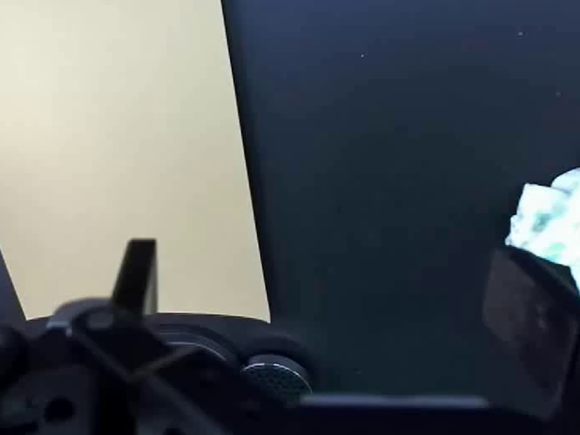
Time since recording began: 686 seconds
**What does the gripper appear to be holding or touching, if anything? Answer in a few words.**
Possibly a crumpled, whitish material

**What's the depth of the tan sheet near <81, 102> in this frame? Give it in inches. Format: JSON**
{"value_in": 22.7}

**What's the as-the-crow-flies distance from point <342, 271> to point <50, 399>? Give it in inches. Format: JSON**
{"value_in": 21.4}

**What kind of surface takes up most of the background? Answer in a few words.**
A dark, smooth surface

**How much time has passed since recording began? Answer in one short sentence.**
686 seconds have passed since recording began.

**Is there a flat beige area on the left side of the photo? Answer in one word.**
Yes

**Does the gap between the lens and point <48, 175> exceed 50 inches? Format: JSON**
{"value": false}

